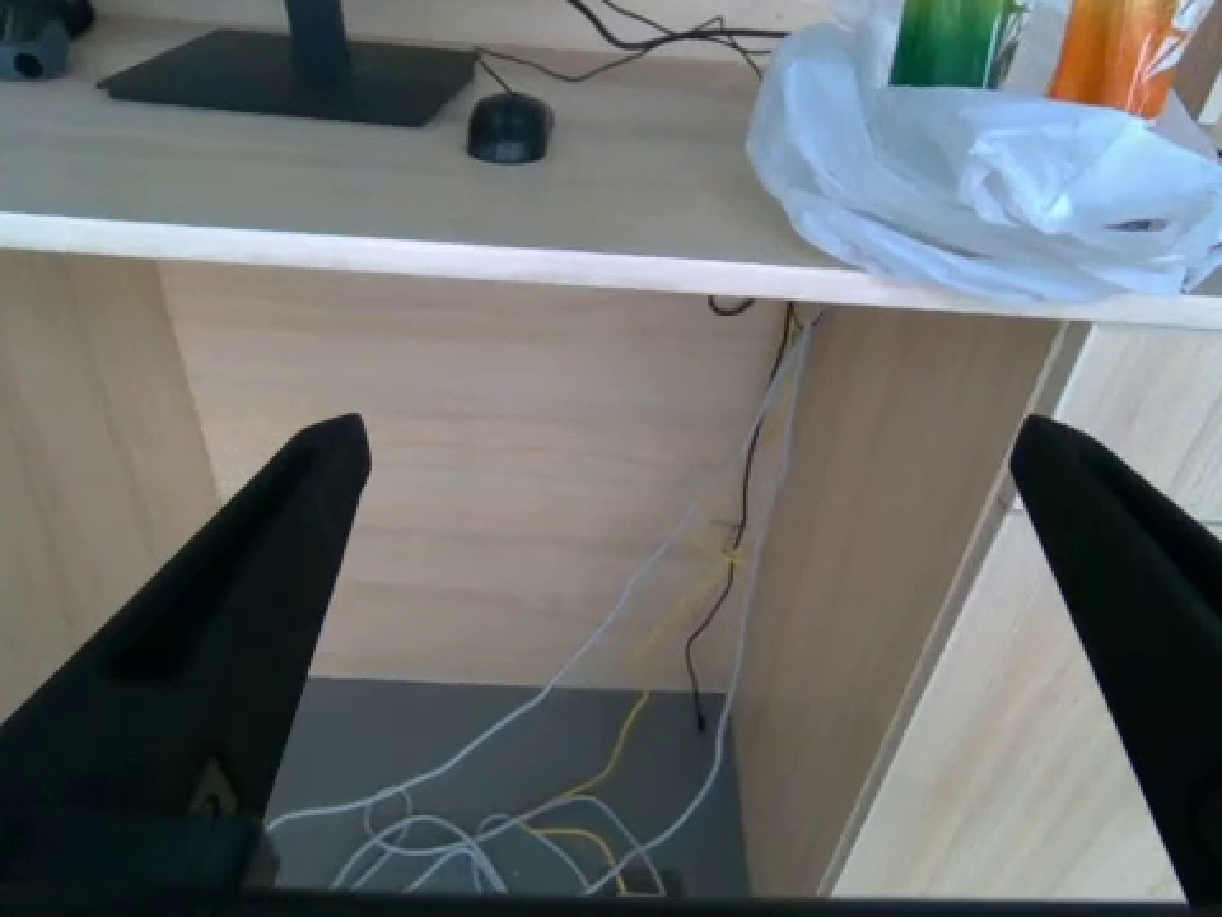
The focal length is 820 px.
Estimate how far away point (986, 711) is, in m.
0.610
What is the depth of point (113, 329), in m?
0.777
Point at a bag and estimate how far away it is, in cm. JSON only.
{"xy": [989, 192], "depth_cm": 32.7}
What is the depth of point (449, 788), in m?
1.128
